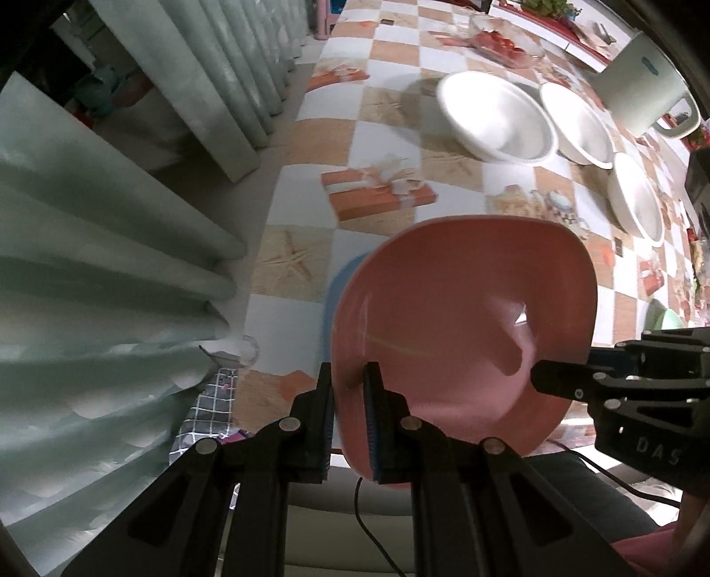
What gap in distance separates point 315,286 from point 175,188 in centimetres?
91.3

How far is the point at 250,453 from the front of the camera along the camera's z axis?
0.062 metres

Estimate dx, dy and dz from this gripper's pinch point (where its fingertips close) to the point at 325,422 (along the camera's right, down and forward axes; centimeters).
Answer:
(-0.7, 0.3, -4.9)

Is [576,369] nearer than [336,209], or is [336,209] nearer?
[576,369]

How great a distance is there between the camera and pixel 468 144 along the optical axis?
186 mm

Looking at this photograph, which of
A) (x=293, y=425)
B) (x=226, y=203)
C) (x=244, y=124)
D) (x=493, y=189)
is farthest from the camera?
(x=226, y=203)

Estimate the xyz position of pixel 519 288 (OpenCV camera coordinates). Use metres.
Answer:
(0.087, -0.007, 0.121)

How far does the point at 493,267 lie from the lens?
0.115 m

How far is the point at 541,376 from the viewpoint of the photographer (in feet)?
0.403

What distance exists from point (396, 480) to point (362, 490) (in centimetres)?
73.4

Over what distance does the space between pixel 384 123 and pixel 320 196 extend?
9.9 centimetres

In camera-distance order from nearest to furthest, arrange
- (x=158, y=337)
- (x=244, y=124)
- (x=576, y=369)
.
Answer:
(x=576, y=369)
(x=158, y=337)
(x=244, y=124)

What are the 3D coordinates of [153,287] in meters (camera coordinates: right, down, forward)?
(-0.390, -0.030, 0.444)

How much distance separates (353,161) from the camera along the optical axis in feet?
0.691

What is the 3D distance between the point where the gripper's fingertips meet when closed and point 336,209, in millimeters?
133

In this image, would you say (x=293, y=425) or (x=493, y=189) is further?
(x=493, y=189)

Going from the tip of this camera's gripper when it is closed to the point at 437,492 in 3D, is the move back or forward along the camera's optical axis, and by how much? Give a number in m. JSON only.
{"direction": "back", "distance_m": 0.081}

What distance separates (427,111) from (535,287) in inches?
8.11

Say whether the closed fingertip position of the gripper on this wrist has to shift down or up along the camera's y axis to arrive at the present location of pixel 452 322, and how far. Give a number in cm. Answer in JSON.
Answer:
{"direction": "up", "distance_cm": 2.5}

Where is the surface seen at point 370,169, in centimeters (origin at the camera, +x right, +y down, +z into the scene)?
(1.8, -11.1, 21.0)

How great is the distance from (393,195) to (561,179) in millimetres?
196

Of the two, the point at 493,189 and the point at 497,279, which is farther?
the point at 493,189

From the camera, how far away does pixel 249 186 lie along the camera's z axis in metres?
0.745

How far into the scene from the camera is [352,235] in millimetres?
205

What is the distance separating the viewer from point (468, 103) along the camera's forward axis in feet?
0.659

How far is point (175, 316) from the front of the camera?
0.501m

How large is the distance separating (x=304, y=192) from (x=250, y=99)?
64.4cm
